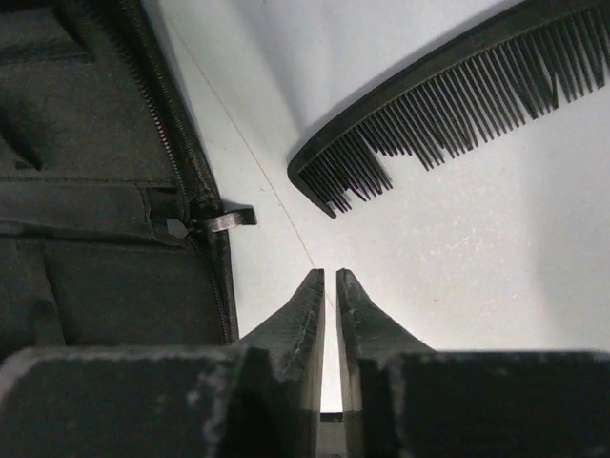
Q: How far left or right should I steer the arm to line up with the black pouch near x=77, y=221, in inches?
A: Left: 4.8 inches.
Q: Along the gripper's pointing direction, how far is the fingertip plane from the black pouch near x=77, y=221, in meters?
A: 0.046 meters.
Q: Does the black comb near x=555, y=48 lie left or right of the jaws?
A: Right.
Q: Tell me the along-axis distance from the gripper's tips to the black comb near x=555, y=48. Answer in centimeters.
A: 3.7 centimeters.
